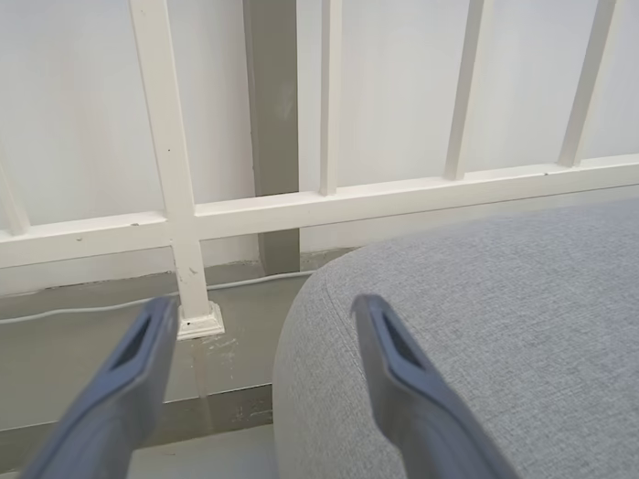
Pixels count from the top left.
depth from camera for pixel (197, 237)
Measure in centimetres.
58.5
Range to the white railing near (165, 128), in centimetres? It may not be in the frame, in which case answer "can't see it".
51.8
